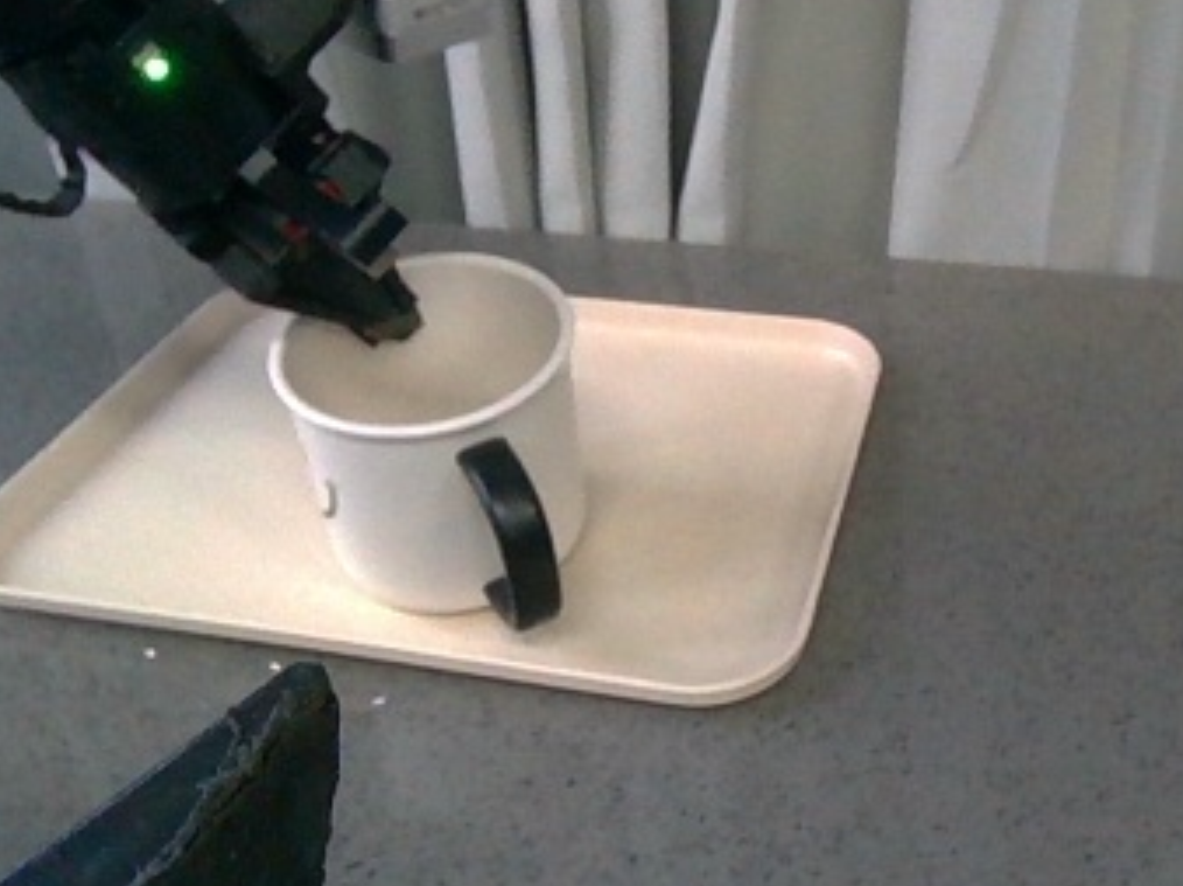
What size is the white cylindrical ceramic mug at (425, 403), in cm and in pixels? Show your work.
Actual span ≈ 12.1 cm
Opposite edges: (415, 260), (440, 609)
Span in the image = √((440 - 415)² + (609 - 260)²) = 350 px
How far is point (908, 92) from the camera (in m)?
0.641
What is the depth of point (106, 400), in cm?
56.3
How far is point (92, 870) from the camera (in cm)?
7.5
